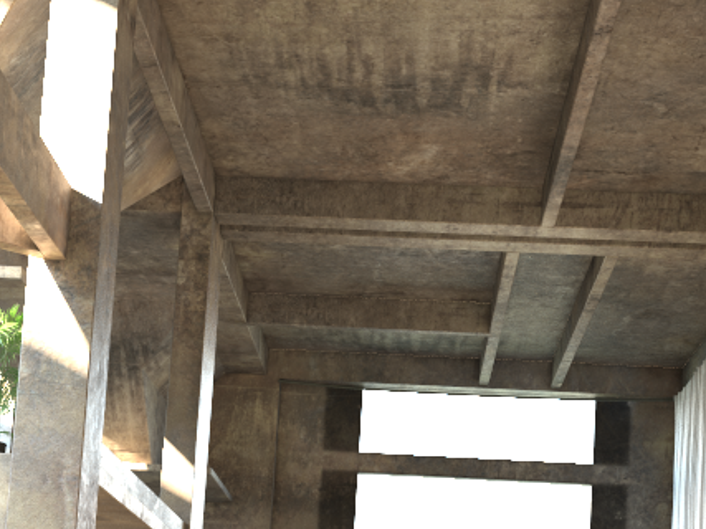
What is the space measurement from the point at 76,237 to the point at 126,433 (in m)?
13.9

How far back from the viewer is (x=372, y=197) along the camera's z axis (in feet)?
68.2

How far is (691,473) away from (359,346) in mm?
6977

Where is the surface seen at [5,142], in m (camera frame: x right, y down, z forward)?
(-2.56, -0.87, 11.06)

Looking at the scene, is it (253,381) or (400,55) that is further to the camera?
(253,381)

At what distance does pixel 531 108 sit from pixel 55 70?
269 inches

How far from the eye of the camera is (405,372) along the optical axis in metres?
29.4

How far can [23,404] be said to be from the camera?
1251cm

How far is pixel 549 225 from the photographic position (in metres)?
20.5

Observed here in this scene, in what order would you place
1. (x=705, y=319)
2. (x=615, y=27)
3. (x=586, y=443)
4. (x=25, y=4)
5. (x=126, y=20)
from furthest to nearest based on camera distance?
(x=586, y=443) > (x=705, y=319) > (x=615, y=27) > (x=25, y=4) > (x=126, y=20)

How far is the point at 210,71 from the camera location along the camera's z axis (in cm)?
1788

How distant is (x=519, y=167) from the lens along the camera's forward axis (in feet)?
65.9

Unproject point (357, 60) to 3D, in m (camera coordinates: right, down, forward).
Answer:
(0.05, -2.26, 17.40)

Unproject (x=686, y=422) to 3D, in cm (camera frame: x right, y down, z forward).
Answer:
(625, 293, 2735)

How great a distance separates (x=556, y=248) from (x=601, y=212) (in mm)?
1045

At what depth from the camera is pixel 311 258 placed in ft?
79.2

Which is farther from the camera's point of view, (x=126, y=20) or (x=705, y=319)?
(x=705, y=319)

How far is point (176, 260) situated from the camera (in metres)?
22.9

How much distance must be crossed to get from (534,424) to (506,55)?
42240mm

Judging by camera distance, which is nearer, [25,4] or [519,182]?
[25,4]

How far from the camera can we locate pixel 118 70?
13.6 meters

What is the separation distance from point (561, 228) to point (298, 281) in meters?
6.11

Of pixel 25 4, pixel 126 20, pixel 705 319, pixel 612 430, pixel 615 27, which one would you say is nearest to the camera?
pixel 126 20
